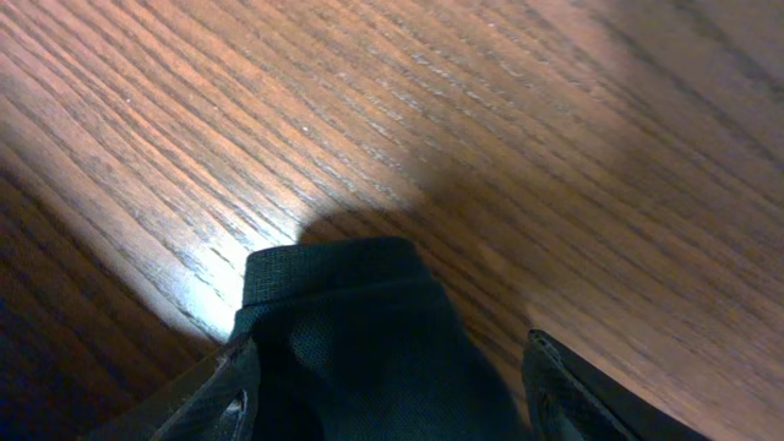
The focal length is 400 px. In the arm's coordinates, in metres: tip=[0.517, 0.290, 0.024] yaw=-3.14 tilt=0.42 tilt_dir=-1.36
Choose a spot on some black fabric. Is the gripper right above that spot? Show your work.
Black fabric: pixel (376, 373)
Going straight down, the gripper lands at: (390, 351)
Offset right in the picture ≈ -0.003 m
Offset up in the picture ≈ -0.006 m
Picture right, in the arm's axes = (cos(yaw), sin(yaw)) = (cos(-3.14), sin(-3.14)) = (-1.000, -0.002)
Picture up, in the arm's axes = (-sin(yaw), cos(yaw)) = (0.002, -1.000)
Move = offset right × picture right + offset up × picture up = -0.003 × (-1.000, -0.002) + (-0.006) × (0.002, -1.000) = (0.003, 0.006) m
Target = tip + move = (0.517, 0.290) + (0.003, 0.006) = (0.520, 0.296) m
Distance to move = √(0.003² + 0.006²) = 0.007 m
Lined up (within 0.02 m)? 0.007 < 0.02, so yes
